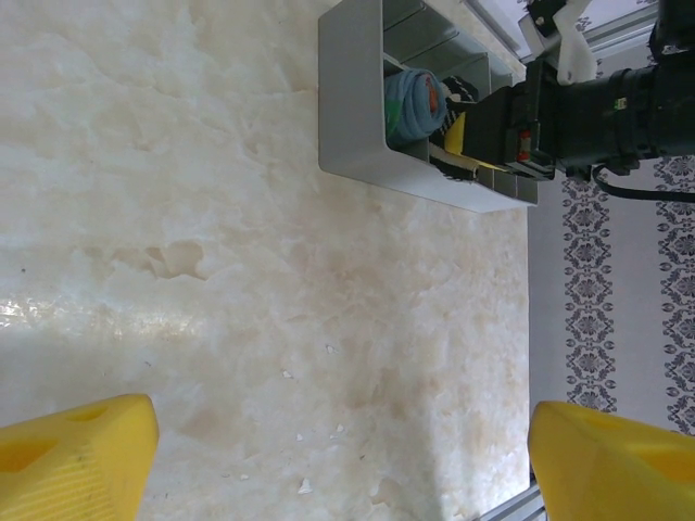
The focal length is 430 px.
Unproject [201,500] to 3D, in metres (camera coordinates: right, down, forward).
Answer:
(-0.096, 0.164, 0.293)

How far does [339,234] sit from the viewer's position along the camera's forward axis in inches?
15.90

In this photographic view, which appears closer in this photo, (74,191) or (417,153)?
(74,191)

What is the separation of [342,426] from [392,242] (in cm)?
19.2

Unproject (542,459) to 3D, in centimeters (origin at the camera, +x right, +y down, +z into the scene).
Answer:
(4.2, 4.1, 8.9)

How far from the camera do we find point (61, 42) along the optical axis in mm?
251

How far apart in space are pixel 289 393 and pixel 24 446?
29.1 centimetres

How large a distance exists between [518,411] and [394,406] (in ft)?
1.011

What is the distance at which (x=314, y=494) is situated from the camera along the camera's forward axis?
0.362 m

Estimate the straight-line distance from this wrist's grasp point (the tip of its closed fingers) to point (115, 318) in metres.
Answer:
0.220

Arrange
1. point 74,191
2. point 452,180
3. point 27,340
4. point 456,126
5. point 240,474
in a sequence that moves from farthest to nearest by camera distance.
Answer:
point 452,180, point 456,126, point 240,474, point 74,191, point 27,340

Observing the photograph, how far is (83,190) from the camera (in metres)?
0.255

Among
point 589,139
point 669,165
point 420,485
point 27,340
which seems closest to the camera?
point 27,340

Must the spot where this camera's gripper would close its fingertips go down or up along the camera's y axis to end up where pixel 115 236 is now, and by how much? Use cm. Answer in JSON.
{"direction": "up", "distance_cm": 5.2}

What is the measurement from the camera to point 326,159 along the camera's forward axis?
1.249ft

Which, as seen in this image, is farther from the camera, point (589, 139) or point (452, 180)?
point (452, 180)

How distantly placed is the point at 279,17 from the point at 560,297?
0.615 metres

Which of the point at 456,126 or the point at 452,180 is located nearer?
the point at 456,126

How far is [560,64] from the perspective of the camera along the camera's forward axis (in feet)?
0.966

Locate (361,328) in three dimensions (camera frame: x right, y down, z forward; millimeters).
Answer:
(20, 62, 417)

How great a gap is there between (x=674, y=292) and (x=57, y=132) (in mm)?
754

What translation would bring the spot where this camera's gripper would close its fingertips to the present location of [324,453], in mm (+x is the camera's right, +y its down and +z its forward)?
(-15, 131, 280)

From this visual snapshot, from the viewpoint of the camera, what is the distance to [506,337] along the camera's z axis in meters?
0.636

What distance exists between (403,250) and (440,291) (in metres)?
0.083

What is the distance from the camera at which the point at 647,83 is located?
254mm

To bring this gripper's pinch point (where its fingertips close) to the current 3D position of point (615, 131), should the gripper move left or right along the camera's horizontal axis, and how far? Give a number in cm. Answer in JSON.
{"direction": "right", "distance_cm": 17.1}

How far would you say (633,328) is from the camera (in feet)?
2.103
